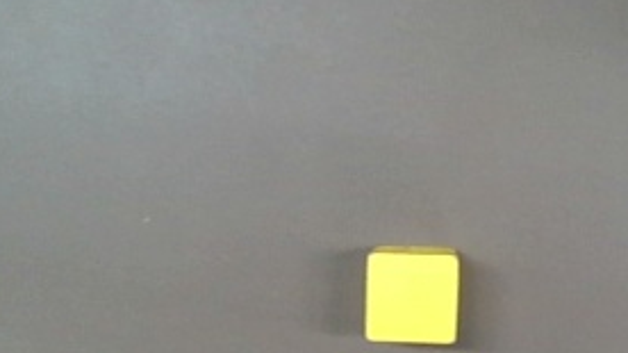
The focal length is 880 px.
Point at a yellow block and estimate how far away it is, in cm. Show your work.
Position in the image: (412, 283)
Edge pixels: (412, 249), (412, 342)
Size in the image = 342 - 249 = 93 px
Actual size ≈ 5.2 cm
Distance from the camera = focal length × actual size / size in the image = 880 × 5.2 / 93 = 49.2 cm
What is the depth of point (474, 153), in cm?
52.1
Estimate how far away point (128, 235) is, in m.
0.542
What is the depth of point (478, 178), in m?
0.523
